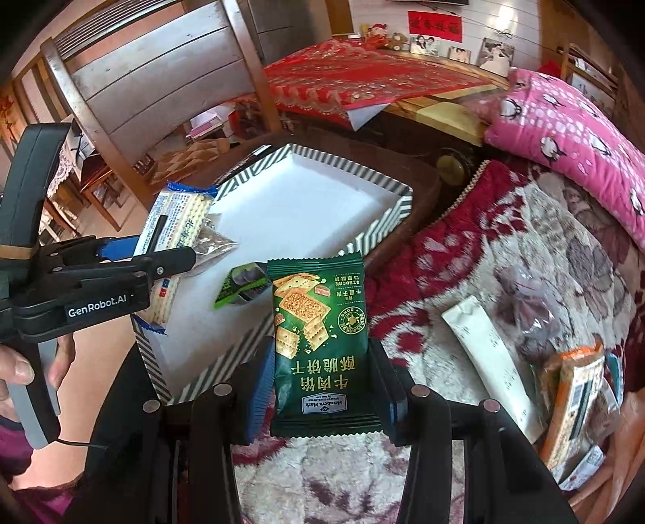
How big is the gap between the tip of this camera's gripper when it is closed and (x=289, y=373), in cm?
2.6

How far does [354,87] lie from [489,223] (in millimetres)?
582

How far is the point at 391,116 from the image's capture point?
0.49 m

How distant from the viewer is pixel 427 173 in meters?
0.31

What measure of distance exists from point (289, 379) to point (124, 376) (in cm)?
25.8

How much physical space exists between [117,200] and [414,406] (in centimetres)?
232.9

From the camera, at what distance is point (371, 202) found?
29.2 centimetres

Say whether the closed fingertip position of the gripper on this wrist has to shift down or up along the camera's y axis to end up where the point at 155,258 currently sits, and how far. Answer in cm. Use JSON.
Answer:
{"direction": "up", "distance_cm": 4.9}

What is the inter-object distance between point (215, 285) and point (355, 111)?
0.52 m

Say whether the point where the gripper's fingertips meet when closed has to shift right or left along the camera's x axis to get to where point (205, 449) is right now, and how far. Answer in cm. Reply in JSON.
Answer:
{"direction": "left", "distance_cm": 3.0}

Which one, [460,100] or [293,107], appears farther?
[293,107]

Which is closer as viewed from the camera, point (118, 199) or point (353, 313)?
point (353, 313)

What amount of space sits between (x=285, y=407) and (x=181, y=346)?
179 millimetres

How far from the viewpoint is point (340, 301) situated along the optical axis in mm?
122

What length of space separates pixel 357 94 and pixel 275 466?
0.75 metres

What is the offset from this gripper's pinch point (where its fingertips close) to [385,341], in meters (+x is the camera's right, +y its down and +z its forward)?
(0.060, 0.022, 0.087)

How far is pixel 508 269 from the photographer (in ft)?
0.73

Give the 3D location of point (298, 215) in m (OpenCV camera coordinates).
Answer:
(-0.025, -0.078, 0.301)

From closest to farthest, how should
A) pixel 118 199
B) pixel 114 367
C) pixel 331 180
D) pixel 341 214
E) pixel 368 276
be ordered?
1. pixel 368 276
2. pixel 341 214
3. pixel 331 180
4. pixel 114 367
5. pixel 118 199

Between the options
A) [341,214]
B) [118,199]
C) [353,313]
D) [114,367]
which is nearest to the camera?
[353,313]

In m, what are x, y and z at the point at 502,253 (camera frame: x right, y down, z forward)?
(0.221, -0.030, 0.237)

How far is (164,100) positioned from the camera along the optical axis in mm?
299

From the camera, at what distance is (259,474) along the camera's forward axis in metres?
0.17

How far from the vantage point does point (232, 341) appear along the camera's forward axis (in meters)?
0.22

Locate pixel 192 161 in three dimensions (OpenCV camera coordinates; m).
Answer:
(-0.468, -0.433, 0.762)

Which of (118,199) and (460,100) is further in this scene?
(118,199)

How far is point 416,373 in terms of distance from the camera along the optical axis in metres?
0.19
